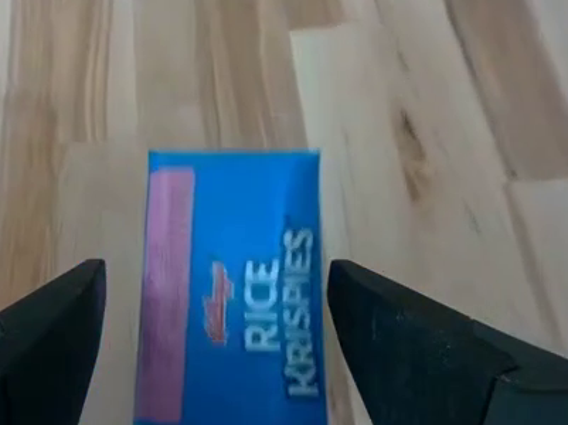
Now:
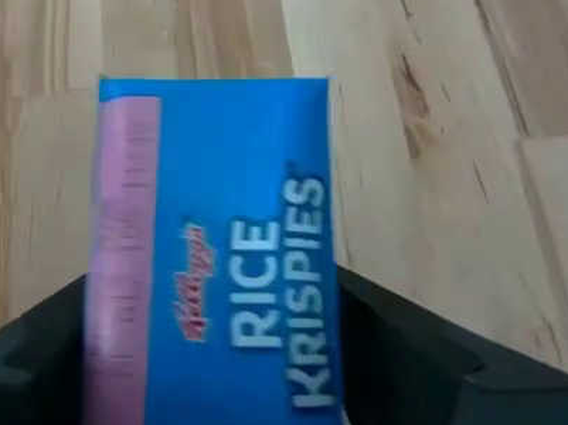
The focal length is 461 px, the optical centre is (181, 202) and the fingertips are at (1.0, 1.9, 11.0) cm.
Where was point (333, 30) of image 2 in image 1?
[339, 86]
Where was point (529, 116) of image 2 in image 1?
[514, 161]
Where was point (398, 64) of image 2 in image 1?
[397, 116]
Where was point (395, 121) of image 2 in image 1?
[396, 167]
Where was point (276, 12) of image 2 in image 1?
[289, 70]
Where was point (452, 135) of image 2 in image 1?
[446, 178]
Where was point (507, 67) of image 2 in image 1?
[495, 117]
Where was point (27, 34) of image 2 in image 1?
[71, 88]
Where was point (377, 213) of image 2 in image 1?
[381, 248]
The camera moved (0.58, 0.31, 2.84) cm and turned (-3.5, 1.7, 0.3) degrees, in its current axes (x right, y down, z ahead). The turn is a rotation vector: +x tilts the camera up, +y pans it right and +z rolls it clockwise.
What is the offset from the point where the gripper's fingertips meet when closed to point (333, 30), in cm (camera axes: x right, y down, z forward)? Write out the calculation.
Same point in image 1: (339, 86)
Lens distortion: small
Corrected for the turn = (339, 86) rotated by (3.5, -1.7, -0.3) degrees = (326, 56)
Shift in y = 56 - 30 = 26 px
Pixels from centre = 56 - 202 = -146 px
Depth = (focal length · move down - pixels from centre · move ahead) / shift = (461 · 0.31 - (-146) · 2.84) / 26 = (142.91 - (-414.64)) / 26 = 557.55 / 26 = 21.4 cm
Right of the camera = (x - centre x) · depth / focal length = (333 - 181) · 21.4 / 461 = 7.1 cm
Down from the camera = (y - centre y) · depth / focal length = (30 - 202) · 21.4 / 461 = -8.0 cm
Offset = (right, down, depth) - fingertips = (7.1, -8.0, 21.4) - (1.0, 1.9, 11.0) = (6.1, -9.9, 10.4) cm
Between the fingers? no
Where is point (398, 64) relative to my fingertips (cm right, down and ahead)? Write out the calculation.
Same point in image 1: (397, 116)
Lens distortion: small
Corrected for the turn = (397, 116) rotated by (3.5, -1.7, -0.3) degrees = (383, 87)
Shift in y = 87 - 64 = 23 px
Pixels from centre = 87 - 202 = -115 px
Depth = (focal length · move down - pixels from centre · move ahead) / shift = (461 · 0.31 - (-115) · 2.84) / 23 = (142.91 - (-326.6)) / 23 = 469.51 / 23 = 20.4 cm
Right of the camera = (x - centre x) · depth / focal length = (398 - 181) · 20.4 / 461 = 9.6 cm
Down from the camera = (y - centre y) · depth / focal length = (64 - 202) · 20.4 / 461 = -6.1 cm
Offset = (right, down, depth) - fingertips = (9.6, -6.1, 20.4) - (1.0, 1.9, 11.0) = (8.6, -8.0, 9.4) cm
Between the fingers? no
